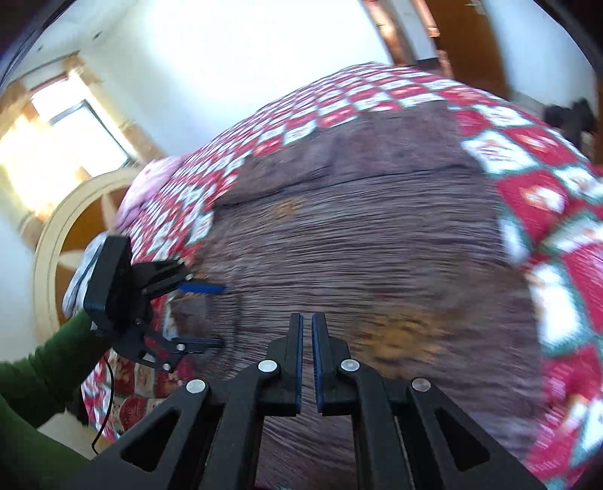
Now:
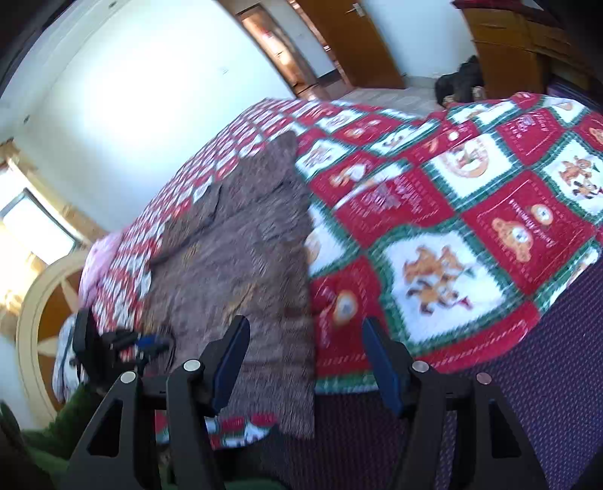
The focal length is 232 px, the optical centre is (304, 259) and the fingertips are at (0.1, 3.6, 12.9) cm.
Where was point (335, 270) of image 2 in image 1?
[568, 355]
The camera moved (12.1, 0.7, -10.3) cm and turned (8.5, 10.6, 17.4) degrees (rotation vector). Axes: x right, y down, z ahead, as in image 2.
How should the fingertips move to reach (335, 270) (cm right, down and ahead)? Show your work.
Match in image 1: (568, 355)
Lens distortion: too large to triangulate
Depth: about 18.3 cm
Right of the camera = (x - centre x) * depth / focal length = (335 - 304) * 18.3 / 232 = 2.4 cm
Down from the camera = (y - centre y) * depth / focal length = (270 - 259) * 18.3 / 232 = 0.9 cm
From the fingertips = (right, down, depth) - fingertips = (2.4, 0.9, 18.3) - (0.1, 3.6, 12.9) = (2.3, -2.7, 5.4) cm
Between the fingers? no
